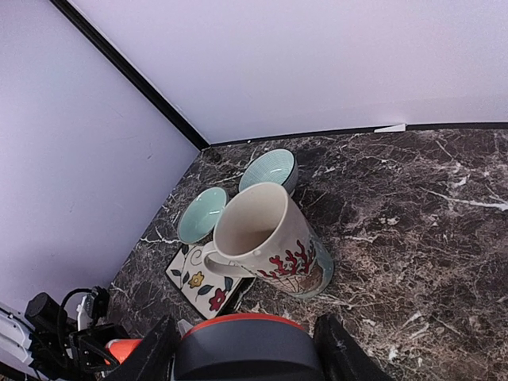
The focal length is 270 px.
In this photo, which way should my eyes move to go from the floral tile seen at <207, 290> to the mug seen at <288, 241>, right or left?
right

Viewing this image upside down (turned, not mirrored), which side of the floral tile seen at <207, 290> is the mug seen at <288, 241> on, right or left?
left

